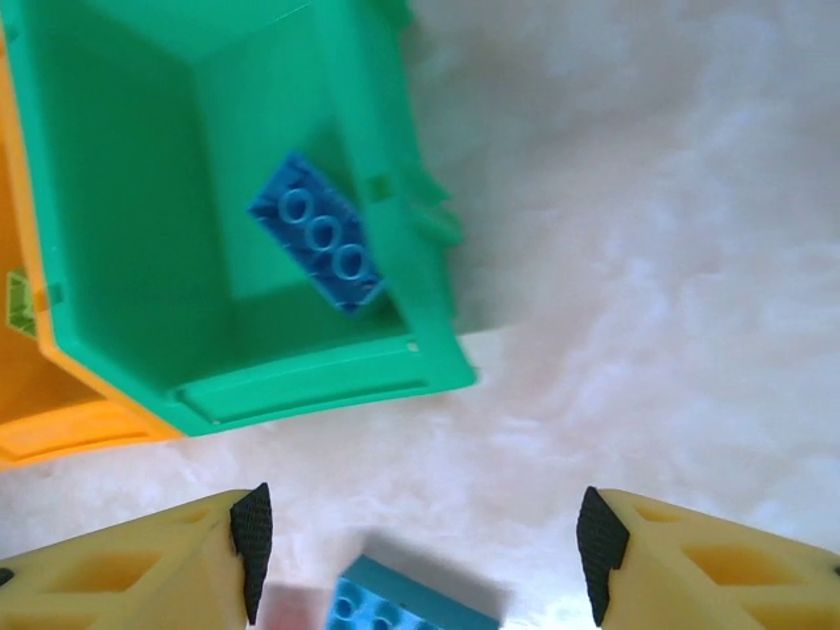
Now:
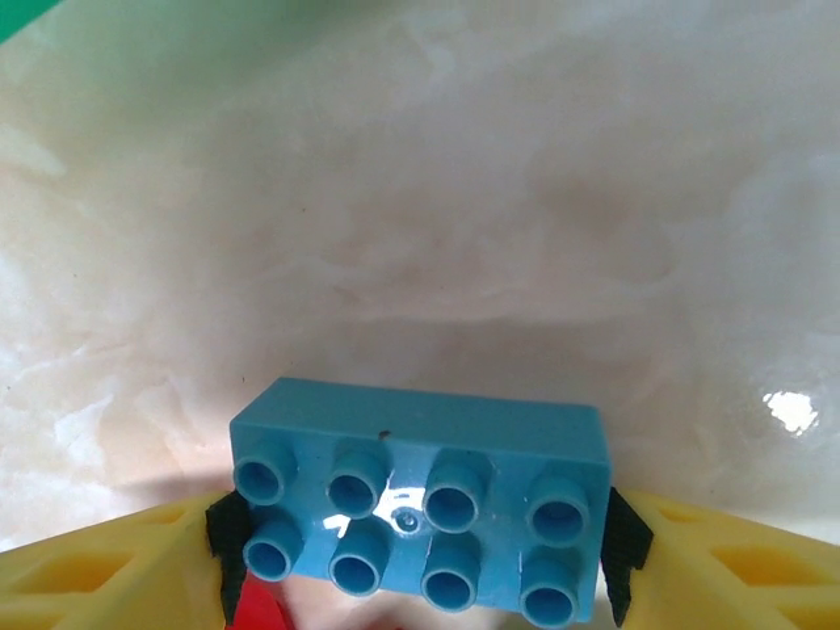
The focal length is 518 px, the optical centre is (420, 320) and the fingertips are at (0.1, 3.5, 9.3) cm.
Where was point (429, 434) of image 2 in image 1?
[420, 612]
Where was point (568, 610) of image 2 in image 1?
out of view
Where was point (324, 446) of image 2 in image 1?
[373, 602]
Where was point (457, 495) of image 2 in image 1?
out of view
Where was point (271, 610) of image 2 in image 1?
out of view
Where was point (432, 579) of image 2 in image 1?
out of view
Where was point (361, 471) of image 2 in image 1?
[388, 620]
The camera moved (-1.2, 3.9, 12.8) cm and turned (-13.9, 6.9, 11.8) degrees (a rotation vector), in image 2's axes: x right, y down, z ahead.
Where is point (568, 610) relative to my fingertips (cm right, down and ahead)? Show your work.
In image 1: out of view, so can't triangulate
Depth by eye ≈ 8.2 cm
Right of the camera = (x - centre x) * depth / focal length = (568 - 420) * 8.2 / 518 = 2.3 cm
Down from the camera = (y - centre y) * depth / focal length = (610 - 320) * 8.2 / 518 = 4.6 cm
From the fingertips = (right, down, depth) - fingertips = (2.3, 4.6, 8.2) - (0.1, 3.5, 9.3) = (2.2, 1.1, -1.1) cm
Is that point where the fingertips would close? maybe
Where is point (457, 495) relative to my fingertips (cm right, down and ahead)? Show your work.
In image 1: out of view, so can't triangulate
Depth by eye ≈ 8.2 cm
Right of the camera = (x - centre x) * depth / focal length = (457 - 420) * 8.2 / 518 = 0.6 cm
Down from the camera = (y - centre y) * depth / focal length = (495 - 320) * 8.2 / 518 = 2.8 cm
From the fingertips = (right, down, depth) - fingertips = (0.6, 2.8, 8.2) - (0.1, 3.5, 9.3) = (0.5, -0.7, -1.1) cm
Is that point where the fingertips would close? maybe
